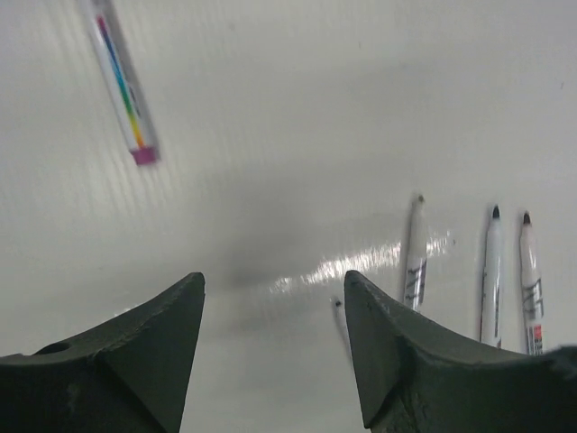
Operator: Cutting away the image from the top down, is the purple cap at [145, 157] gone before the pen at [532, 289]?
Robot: yes
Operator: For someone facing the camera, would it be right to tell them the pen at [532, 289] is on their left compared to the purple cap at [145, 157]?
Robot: yes
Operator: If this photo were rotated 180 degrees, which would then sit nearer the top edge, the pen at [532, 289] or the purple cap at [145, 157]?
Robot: the pen
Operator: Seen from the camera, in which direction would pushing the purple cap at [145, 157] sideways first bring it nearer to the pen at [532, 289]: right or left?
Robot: right
